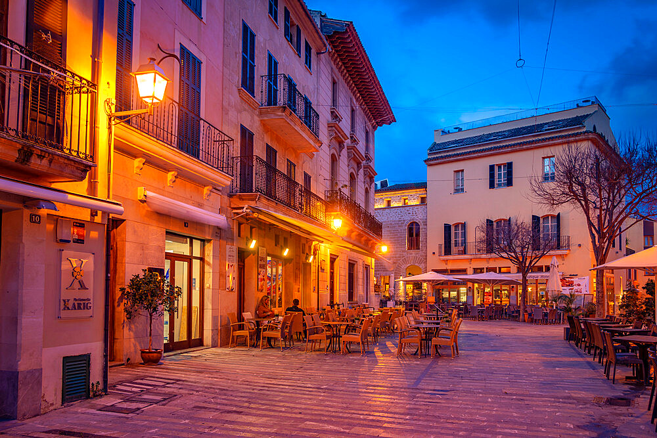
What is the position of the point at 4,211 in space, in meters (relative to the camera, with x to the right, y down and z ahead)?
(-3.65, -0.08, 6.25)

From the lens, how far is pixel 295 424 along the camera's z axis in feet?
20.1

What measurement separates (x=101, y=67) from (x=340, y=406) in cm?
548

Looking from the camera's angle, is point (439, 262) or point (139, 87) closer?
point (139, 87)

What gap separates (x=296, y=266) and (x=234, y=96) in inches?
276

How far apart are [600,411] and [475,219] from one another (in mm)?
32062

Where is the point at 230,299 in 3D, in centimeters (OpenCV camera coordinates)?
(-243, 200, 1373)

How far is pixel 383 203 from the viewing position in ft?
152

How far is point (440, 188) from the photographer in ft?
132

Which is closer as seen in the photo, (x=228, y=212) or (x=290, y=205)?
(x=228, y=212)

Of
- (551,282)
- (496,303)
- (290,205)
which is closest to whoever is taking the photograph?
(290,205)

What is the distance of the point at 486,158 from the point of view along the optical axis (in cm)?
3831

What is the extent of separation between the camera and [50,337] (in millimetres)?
6566

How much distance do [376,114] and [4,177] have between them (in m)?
27.1

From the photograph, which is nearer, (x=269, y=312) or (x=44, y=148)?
(x=44, y=148)

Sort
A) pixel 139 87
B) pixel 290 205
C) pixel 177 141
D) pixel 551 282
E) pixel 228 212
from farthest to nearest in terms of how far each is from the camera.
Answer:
pixel 551 282 → pixel 290 205 → pixel 228 212 → pixel 177 141 → pixel 139 87

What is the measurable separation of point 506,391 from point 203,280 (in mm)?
7448

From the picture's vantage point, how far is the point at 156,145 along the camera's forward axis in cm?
1021

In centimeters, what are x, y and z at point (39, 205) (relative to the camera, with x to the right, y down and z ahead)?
(-322, -15, 618)

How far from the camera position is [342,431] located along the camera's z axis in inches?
231

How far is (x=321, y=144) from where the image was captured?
19.7m

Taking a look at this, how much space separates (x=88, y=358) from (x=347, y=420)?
3383 mm

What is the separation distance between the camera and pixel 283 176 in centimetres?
1709
